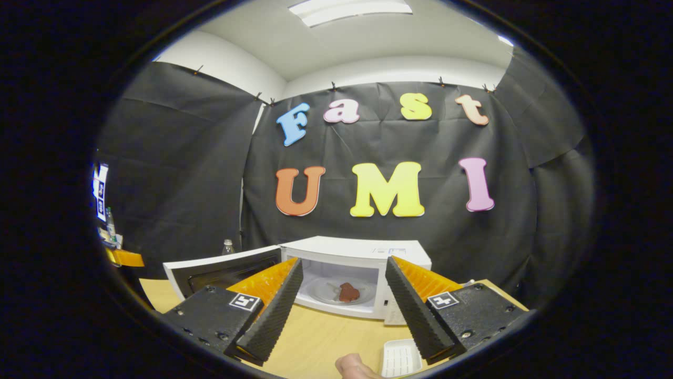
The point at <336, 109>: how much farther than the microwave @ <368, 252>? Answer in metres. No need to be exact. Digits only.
0.56

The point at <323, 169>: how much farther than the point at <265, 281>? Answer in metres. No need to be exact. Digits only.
0.81

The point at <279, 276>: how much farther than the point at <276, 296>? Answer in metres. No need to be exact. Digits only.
0.03

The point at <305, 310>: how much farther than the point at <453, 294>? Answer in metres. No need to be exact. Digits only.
0.35

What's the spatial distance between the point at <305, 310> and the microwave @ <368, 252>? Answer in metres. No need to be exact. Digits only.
0.31

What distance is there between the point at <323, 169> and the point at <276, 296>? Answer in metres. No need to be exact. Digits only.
0.86

